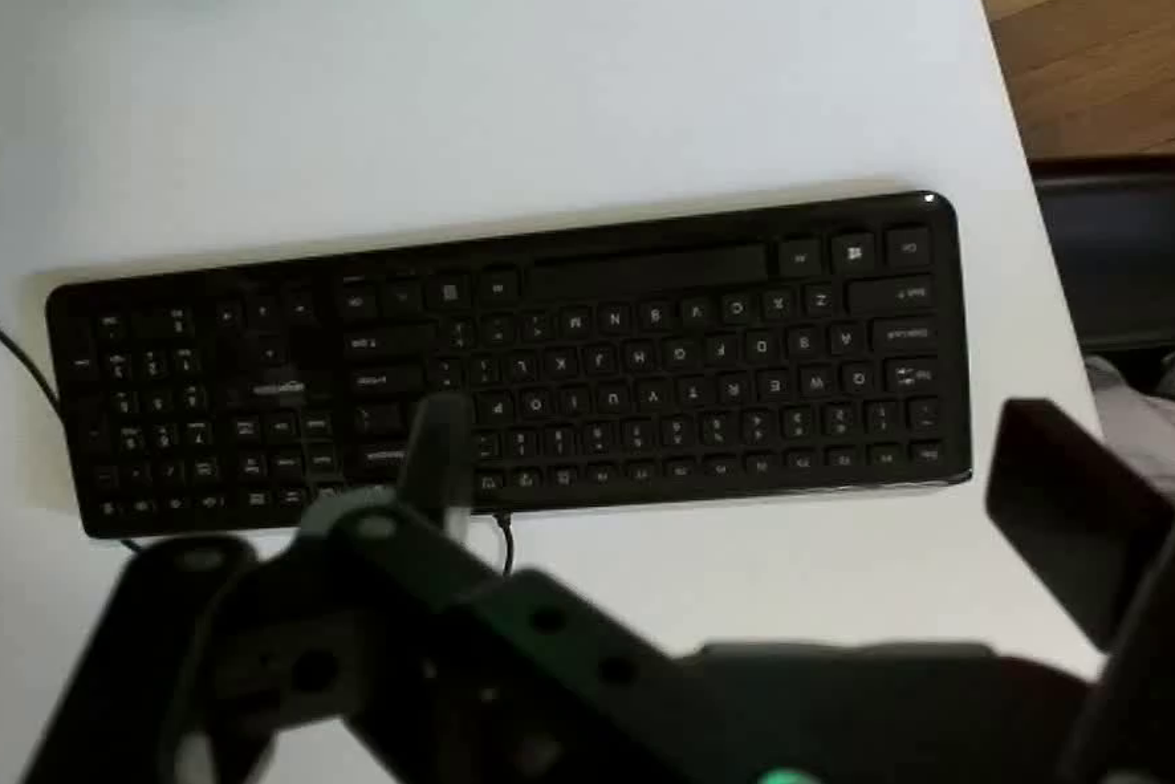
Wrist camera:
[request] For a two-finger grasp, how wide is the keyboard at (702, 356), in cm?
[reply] 14cm.
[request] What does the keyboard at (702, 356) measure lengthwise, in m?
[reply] 0.45m.
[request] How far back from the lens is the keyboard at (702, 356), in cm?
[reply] 46cm.
